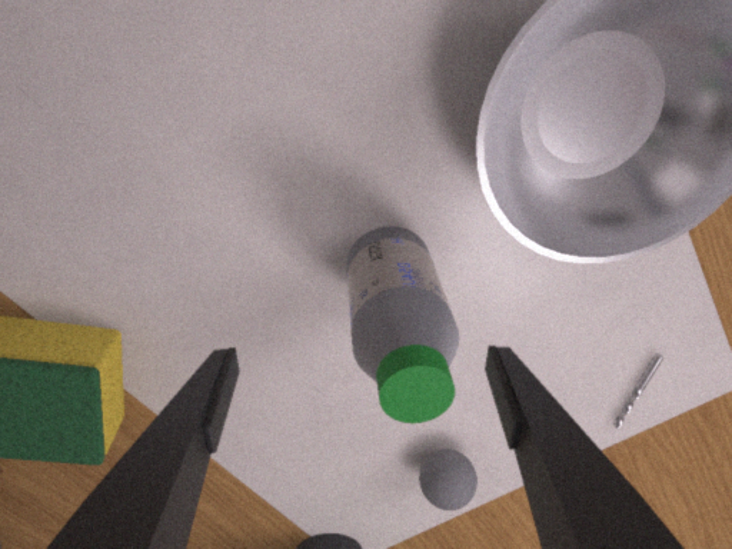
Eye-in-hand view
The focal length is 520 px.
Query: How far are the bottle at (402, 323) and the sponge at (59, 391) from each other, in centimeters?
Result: Close to 19.0 cm.
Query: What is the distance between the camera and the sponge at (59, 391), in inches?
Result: Roughly 10.6 in.
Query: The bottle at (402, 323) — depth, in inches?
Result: Somewhere near 8.3 in.
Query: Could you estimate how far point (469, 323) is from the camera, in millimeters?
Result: It's roughly 317 mm from the lens.
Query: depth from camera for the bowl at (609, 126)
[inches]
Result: The depth is 10.1 in.
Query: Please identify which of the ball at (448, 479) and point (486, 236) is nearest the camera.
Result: Point (486, 236), I think.
